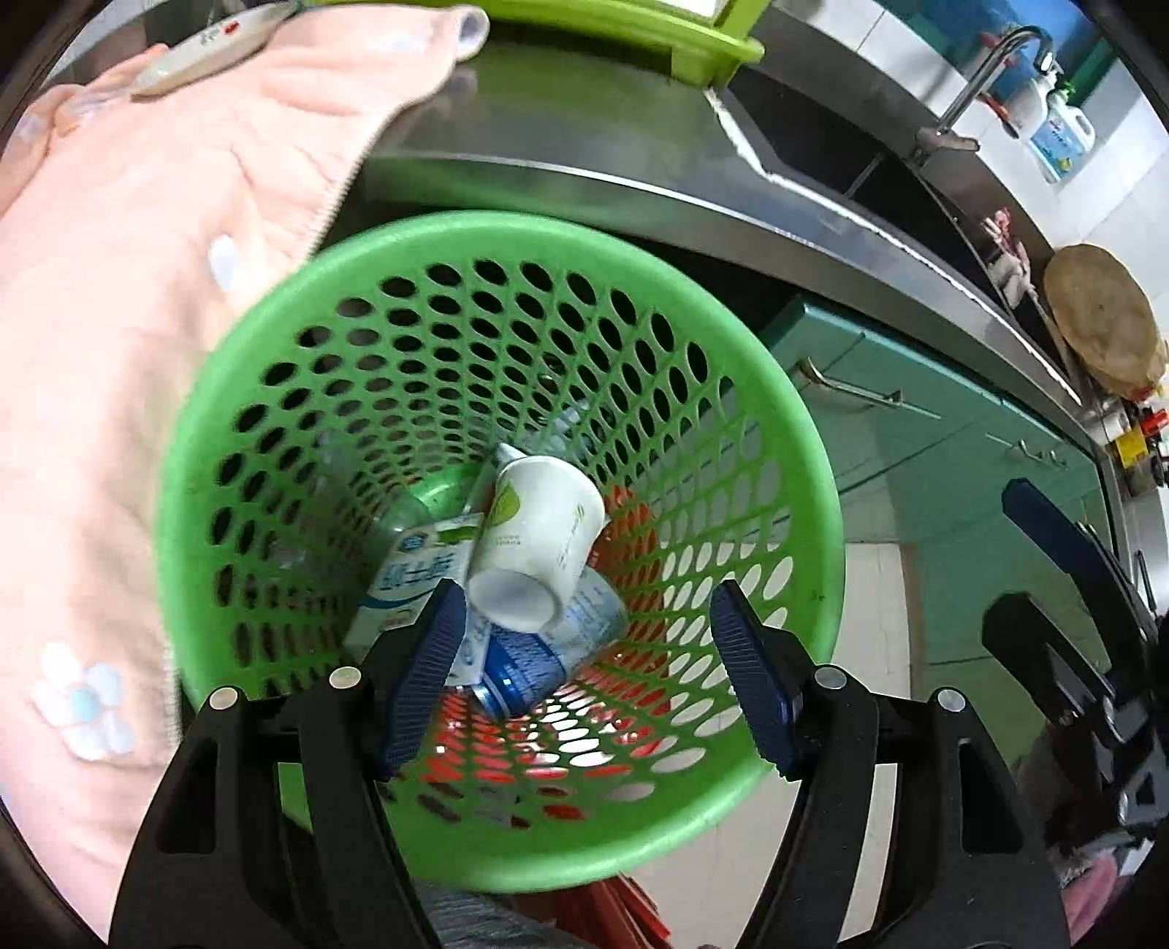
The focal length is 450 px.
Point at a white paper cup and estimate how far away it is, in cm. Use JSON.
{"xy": [546, 518], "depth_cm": 24.3}
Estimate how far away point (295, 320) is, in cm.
15.3
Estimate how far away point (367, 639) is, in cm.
19.6
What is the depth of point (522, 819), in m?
0.124
